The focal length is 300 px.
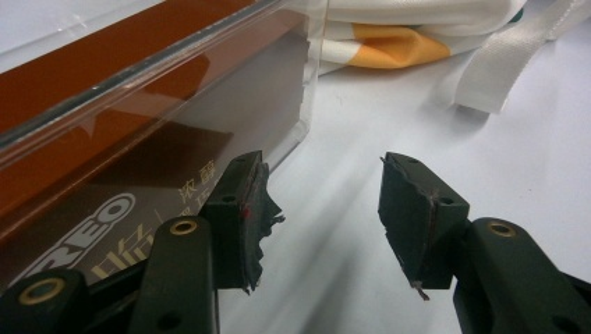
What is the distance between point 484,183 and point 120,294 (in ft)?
0.516

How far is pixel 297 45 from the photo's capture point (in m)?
0.116

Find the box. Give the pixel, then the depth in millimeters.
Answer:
(140, 118), 73 millimeters

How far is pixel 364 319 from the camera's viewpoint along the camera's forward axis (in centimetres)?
10.7

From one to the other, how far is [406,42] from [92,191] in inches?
6.96

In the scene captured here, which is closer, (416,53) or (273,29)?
(273,29)

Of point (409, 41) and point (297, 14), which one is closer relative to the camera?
point (297, 14)

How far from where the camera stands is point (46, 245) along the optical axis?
0.062 metres

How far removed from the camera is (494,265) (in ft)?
0.182

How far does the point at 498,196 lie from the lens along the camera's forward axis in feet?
0.473

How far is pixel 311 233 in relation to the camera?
126mm

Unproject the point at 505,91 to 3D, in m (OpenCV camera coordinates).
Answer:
(0.102, -0.037, 0.146)

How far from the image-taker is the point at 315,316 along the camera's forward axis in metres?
0.107

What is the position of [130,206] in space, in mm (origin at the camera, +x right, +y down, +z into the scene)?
(-43, 10, 78)

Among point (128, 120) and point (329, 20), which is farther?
point (329, 20)

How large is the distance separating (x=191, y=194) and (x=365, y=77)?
0.463 ft

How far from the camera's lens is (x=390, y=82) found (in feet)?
0.635

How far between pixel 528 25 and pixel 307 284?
0.488ft
